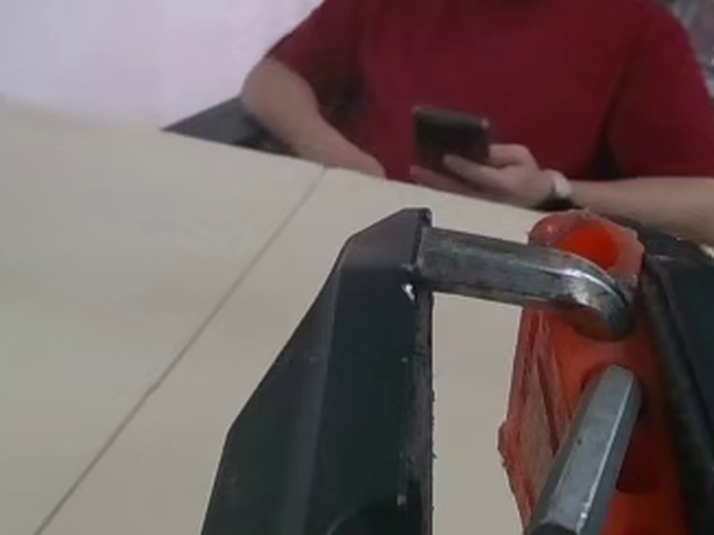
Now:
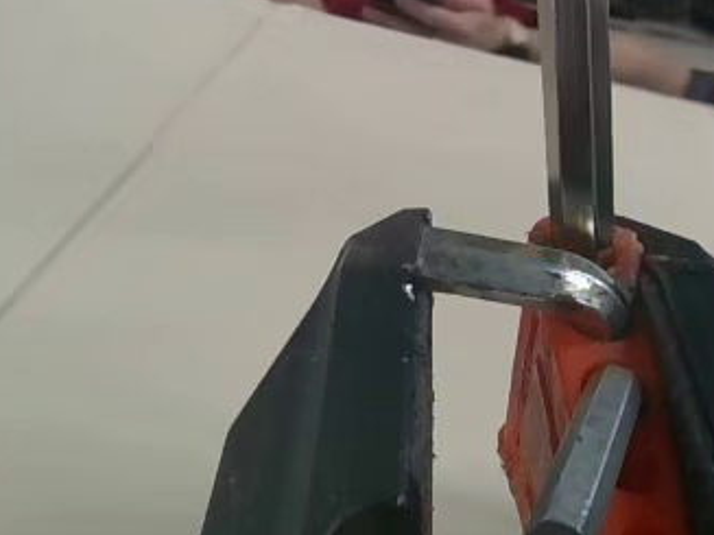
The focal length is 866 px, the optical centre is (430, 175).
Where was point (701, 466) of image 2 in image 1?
on the gripper
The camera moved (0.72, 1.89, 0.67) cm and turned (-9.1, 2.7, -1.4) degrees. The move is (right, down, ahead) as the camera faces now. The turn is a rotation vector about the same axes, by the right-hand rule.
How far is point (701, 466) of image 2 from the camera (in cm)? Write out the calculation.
Match in image 1: it moves with the camera, so can't triangulate
Depth ≈ 6.3 cm
